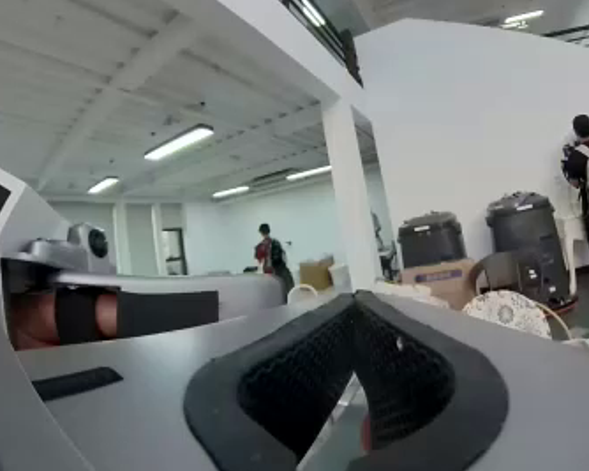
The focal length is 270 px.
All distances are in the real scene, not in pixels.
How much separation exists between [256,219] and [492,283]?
5128 millimetres

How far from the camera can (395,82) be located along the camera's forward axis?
2.65 metres

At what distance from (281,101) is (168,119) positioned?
4.317 feet

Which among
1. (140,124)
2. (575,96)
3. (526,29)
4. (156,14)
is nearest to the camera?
(156,14)

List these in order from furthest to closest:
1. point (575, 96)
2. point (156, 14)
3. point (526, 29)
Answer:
1. point (526, 29)
2. point (575, 96)
3. point (156, 14)

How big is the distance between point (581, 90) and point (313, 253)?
5144mm

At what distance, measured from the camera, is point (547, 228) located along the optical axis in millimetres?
1539

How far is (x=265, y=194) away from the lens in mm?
6078

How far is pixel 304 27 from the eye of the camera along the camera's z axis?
168.1 centimetres

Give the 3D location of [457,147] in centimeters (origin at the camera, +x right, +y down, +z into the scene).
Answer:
(173.2, -88.6, 238.1)

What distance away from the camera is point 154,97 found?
2.17 m

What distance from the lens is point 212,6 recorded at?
1.04 m

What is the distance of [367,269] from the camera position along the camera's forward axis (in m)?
2.26

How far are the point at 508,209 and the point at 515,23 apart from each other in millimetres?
6225

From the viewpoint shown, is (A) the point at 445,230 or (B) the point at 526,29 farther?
(B) the point at 526,29

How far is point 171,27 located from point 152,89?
3.054ft

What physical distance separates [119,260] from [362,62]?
236.91 inches

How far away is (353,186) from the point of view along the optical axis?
2.25 metres

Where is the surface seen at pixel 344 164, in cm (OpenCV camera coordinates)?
(43.7, -61.6, 226.7)

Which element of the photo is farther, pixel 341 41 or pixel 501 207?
pixel 341 41

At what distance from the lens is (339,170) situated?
2.29 meters

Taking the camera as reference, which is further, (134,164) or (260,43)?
(134,164)

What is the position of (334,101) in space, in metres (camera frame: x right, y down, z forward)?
(0.340, -1.235, 2.240)
